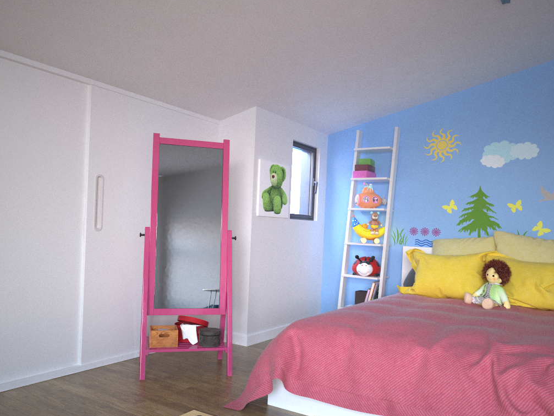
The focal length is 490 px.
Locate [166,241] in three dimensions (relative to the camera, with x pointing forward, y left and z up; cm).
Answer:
(305, 69, -21)

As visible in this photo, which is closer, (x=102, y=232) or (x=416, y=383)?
(x=416, y=383)

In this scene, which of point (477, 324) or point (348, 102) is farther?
point (348, 102)

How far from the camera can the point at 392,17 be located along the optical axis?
2800 millimetres

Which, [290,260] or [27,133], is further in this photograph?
[290,260]

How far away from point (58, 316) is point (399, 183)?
9.71ft

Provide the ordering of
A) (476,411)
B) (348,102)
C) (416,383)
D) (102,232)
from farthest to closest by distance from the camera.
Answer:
1. (348,102)
2. (102,232)
3. (416,383)
4. (476,411)

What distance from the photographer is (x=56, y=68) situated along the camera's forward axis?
2.78 m

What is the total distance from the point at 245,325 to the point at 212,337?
31.0 inches

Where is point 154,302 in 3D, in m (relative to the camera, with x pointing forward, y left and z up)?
(2.99, 0.76, -0.59)

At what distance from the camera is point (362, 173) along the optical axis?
433cm

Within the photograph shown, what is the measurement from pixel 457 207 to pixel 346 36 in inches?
74.4

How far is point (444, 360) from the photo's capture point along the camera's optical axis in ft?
6.72

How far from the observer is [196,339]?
3.03 meters

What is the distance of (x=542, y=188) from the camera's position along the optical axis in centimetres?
376

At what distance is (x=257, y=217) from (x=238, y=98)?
2.97ft

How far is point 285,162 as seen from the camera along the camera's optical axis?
13.6 feet

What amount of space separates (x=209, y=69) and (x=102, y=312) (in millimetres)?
1663

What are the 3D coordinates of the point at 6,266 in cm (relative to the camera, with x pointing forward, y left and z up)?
(256, 143, -31)

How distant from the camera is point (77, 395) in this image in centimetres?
249

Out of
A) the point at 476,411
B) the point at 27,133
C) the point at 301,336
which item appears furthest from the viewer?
the point at 27,133

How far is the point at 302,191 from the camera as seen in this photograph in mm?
4522

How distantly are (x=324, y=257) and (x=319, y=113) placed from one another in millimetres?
1404
